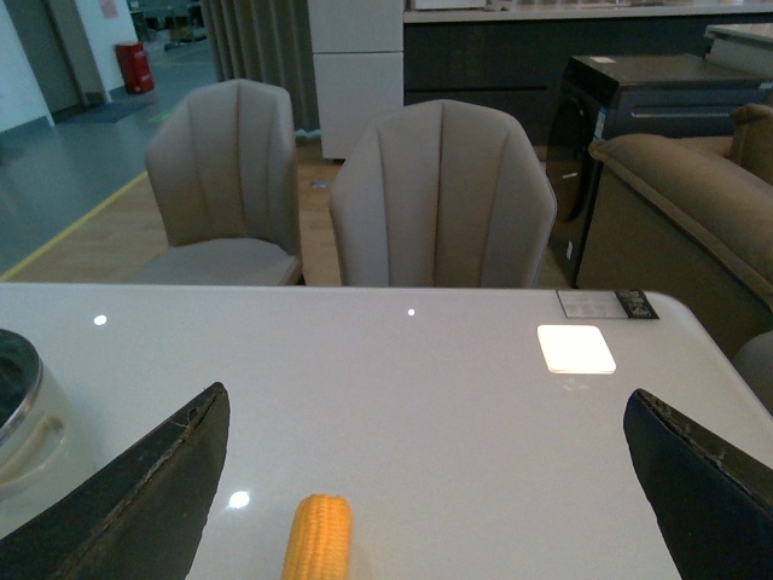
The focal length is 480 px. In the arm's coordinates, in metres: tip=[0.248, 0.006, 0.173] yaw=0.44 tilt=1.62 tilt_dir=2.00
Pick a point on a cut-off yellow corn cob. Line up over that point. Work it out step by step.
Cut-off yellow corn cob: pixel (320, 534)
Where the gripper would land: below the picture
Offset right in the picture ≈ -0.067 m
Offset up in the picture ≈ 0.163 m
Picture right, in the arm's axes = (cos(yaw), sin(yaw)) = (cos(0.44), sin(0.44)) = (0.905, 0.426)
Picture up, in the arm's axes = (-sin(yaw), cos(yaw)) = (-0.426, 0.905)
Move = offset right × picture right + offset up × picture up = -0.067 × (0.905, 0.426) + 0.163 × (-0.426, 0.905) = (-0.130, 0.119) m
New position = tip + move = (0.248, 0.006) + (-0.130, 0.119) = (0.118, 0.125) m
Distance to move = √((-0.130)² + 0.119²) = 0.176 m
Lined up already (within 0.02 m)? 0.176 ≥ 0.02, so no
